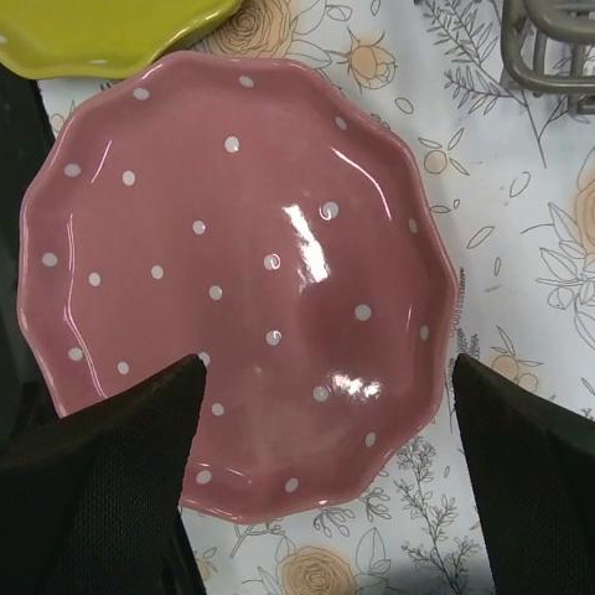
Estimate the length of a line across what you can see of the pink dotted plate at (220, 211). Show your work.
Physical size ≈ 19.2 cm
Edges: (55, 146), (430, 419)
Apparent size = sqrt((430 - 55)^2 + (419 - 146)^2) = 464 px
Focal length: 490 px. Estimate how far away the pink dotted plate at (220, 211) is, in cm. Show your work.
Depth = focal length * physical size / apparent size = 490 * 19.2 / 464 = 20.3 cm
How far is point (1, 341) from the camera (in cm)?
25.9
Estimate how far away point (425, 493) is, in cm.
21.9
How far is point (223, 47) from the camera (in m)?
0.206
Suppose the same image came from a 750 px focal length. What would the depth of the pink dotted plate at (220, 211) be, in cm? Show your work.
Depth = focal length * physical size / apparent size = 750 * 19.2 / 464 = 31.0 cm
